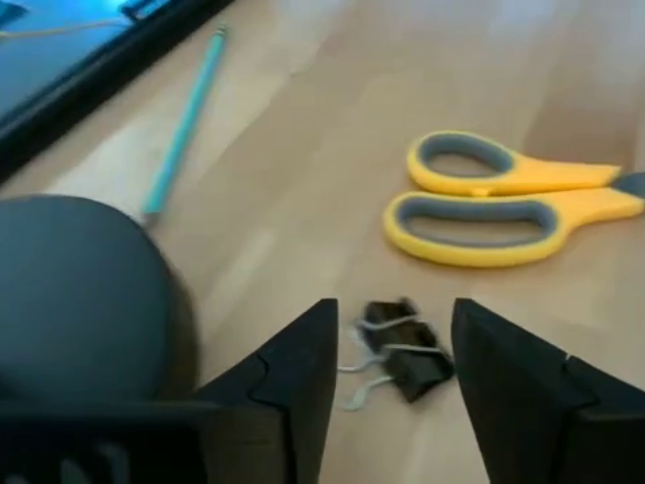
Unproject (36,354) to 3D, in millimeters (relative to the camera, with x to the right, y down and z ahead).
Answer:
(-90, 35, 141)

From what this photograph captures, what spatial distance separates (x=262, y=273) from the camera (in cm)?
18.1

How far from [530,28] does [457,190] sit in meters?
0.162

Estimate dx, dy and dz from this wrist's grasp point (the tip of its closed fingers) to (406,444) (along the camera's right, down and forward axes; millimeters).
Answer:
(10, 43, 25)

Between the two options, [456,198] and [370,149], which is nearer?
[456,198]

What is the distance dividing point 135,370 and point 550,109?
0.226 metres

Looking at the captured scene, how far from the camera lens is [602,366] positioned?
140 millimetres

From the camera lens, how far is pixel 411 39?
281 millimetres

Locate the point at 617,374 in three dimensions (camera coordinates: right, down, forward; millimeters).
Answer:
(98, 44, 138)

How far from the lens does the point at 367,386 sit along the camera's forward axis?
5.78 inches

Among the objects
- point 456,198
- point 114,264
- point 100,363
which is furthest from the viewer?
point 456,198

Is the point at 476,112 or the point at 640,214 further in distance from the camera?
the point at 476,112

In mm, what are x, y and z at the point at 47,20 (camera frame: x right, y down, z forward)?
(-220, -177, 360)

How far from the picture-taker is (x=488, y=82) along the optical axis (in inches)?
9.59

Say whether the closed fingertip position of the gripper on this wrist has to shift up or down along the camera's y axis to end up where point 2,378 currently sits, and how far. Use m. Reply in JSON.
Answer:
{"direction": "down", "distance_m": 0.022}

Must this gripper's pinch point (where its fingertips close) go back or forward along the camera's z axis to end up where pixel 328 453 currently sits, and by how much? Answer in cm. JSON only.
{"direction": "forward", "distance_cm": 2.7}

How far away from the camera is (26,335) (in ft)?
0.478

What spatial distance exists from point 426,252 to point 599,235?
7.2 cm

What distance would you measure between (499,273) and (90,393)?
146mm

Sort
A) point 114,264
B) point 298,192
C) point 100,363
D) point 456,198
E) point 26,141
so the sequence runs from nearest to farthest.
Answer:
point 100,363, point 114,264, point 456,198, point 298,192, point 26,141

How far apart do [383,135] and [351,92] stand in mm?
43

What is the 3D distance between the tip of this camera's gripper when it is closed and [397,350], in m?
0.042

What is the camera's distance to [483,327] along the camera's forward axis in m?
0.086

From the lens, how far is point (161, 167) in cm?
22.9

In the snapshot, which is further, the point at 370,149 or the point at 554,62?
the point at 554,62

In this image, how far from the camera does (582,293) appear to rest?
0.157 metres

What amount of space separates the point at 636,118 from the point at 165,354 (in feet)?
0.789
